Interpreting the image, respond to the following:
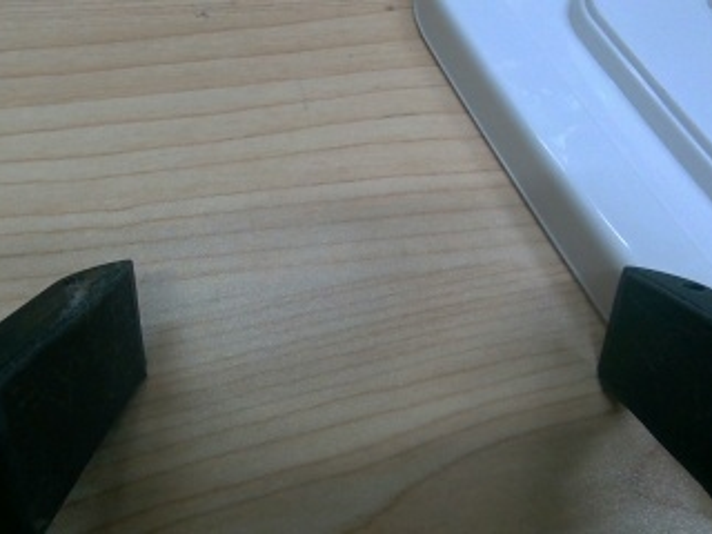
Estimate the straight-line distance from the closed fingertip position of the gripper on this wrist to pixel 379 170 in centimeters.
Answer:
3.2

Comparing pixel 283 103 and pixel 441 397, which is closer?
pixel 441 397

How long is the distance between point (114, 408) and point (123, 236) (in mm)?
46

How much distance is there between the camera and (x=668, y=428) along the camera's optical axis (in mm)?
74

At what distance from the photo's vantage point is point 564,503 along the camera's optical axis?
0.296ft

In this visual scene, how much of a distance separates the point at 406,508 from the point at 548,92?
0.100 meters

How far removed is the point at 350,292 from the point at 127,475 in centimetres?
5.6

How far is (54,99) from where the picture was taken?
0.406 ft

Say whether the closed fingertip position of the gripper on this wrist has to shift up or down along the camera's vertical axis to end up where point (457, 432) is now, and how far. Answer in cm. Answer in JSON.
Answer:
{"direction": "down", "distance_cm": 2.4}

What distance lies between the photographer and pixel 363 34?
0.458 feet

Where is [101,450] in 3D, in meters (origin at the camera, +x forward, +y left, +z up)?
(0.089, 0.049, -0.035)

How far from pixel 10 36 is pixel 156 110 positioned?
0.054m

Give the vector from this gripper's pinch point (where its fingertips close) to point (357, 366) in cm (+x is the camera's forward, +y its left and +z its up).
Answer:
(-1.5, 0.3, -1.3)

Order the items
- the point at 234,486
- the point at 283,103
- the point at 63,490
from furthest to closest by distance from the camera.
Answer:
the point at 283,103, the point at 234,486, the point at 63,490

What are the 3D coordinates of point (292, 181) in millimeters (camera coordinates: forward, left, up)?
(117, 16, 21)

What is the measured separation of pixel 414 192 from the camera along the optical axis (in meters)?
0.117

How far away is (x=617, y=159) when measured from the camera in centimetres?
11.3

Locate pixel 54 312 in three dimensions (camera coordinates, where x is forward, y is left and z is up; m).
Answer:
(0.068, 0.044, -0.007)

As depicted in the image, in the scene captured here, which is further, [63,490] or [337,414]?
[337,414]

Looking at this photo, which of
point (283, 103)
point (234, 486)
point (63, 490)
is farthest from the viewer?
point (283, 103)

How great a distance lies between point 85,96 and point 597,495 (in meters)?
0.150

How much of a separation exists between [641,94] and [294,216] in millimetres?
91

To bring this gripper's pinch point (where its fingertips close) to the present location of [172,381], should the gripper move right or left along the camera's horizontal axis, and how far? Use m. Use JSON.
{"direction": "left", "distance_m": 0.040}

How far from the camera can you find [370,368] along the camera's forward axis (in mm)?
99

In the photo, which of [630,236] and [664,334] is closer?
[664,334]

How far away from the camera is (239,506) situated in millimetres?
86

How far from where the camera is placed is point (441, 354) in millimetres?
101
